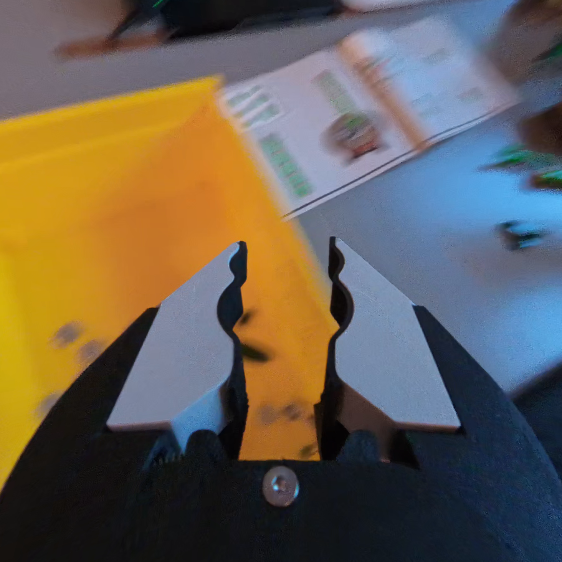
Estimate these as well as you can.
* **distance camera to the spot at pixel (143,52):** 344 millimeters
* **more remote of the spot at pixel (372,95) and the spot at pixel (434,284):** the spot at pixel (372,95)
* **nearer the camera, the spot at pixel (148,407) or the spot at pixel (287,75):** the spot at pixel (148,407)
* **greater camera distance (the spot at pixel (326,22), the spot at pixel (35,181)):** the spot at pixel (326,22)
